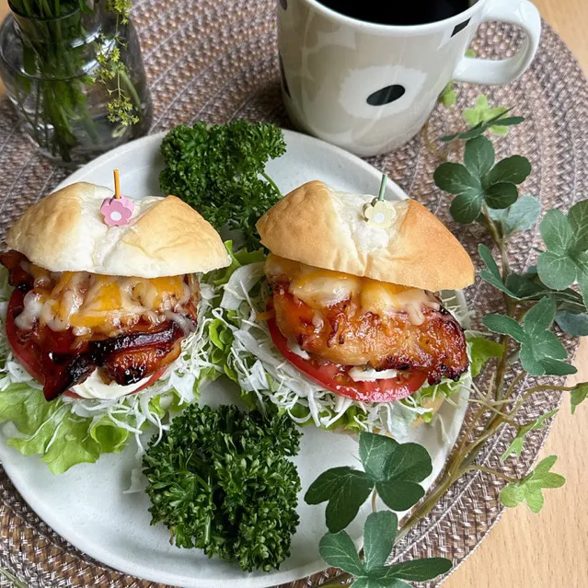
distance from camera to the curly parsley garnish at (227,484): 38.5 centimetres.
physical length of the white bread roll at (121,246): 8.4 centimetres.
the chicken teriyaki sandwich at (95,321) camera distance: 39.5 centimetres.
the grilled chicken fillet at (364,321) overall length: 8.1 centimetres.
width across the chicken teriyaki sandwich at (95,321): 9.4 centimetres.
